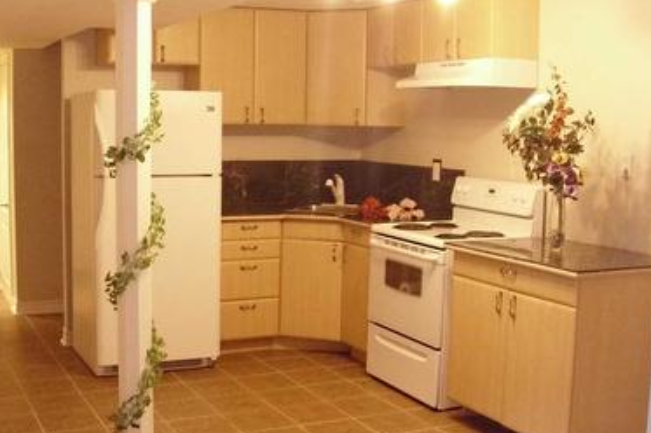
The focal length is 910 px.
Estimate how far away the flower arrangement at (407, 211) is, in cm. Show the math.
Opposite edges: (386, 213), (423, 210)
Actual size: about 23.5 cm
Apparent size = sqrt((423 - 386)^2 + (213 - 210)^2) = 37 px
Distance = focal length * actual size / apparent size = 910 * 23.5 / 37 = 578.0 cm
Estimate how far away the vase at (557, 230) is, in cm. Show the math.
Opposite edges: (553, 192), (552, 248)
Actual size: about 27.5 cm
Apparent size = sqrt((553 - 552)^2 + (248 - 192)^2) = 56 px
Distance = focal length * actual size / apparent size = 910 * 27.5 / 56 = 446.9 cm
